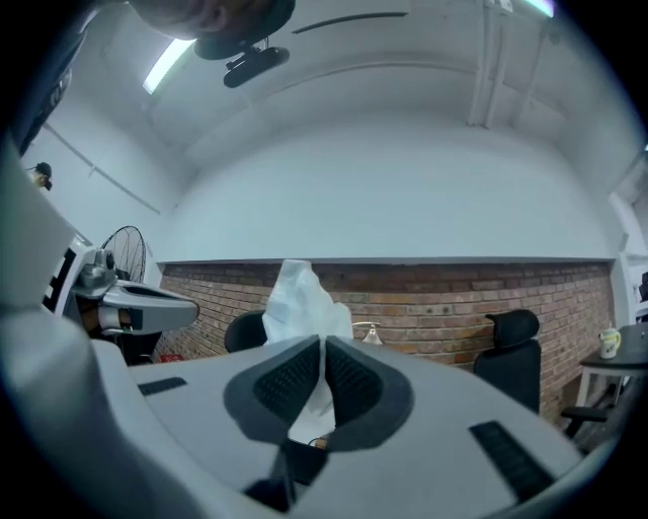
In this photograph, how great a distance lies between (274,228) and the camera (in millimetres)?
886

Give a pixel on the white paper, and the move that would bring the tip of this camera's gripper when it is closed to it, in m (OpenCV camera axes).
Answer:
(299, 296), offset (-0.015, -0.022, 0.020)

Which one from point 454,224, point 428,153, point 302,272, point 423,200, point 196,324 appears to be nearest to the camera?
point 302,272

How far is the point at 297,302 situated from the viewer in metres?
0.125

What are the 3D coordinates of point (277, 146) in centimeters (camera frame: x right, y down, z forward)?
(-47.4, -115.1, 130.8)

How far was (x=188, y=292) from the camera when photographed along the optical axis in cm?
116.8

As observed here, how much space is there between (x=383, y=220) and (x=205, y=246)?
132.8 centimetres

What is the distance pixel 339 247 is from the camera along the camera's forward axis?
2.330ft

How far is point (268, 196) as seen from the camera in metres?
1.023

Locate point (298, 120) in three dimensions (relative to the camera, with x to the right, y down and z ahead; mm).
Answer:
(-306, -1618, 1393)

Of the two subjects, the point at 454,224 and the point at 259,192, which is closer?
the point at 454,224

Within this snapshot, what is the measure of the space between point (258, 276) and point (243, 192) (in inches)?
29.88

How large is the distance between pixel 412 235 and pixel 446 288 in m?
0.325

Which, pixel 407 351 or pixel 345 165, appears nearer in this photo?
pixel 407 351

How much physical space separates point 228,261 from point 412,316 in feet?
3.763

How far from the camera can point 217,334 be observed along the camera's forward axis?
915 mm

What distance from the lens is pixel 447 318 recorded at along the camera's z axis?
586mm

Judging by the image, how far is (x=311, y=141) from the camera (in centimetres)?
115.6
